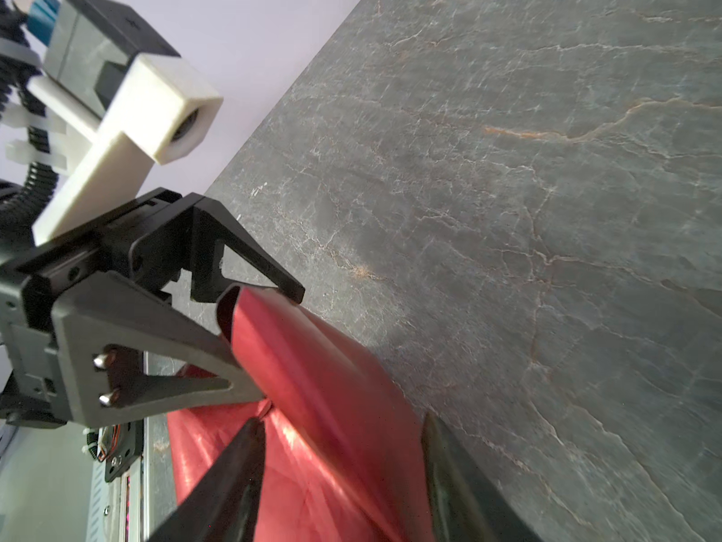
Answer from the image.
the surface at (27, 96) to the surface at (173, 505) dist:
14.6 inches
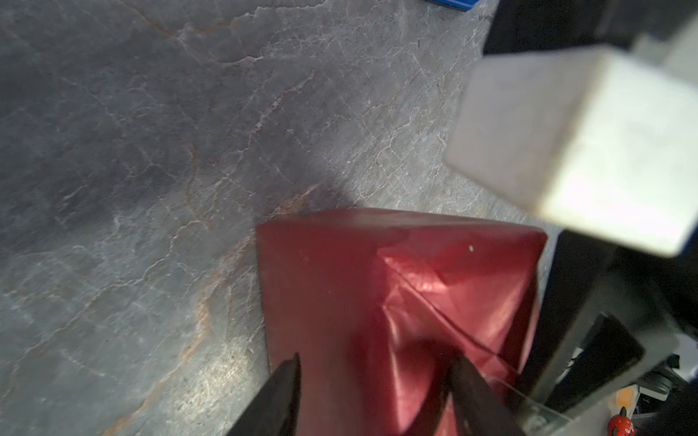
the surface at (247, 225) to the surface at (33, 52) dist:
4.4 inches
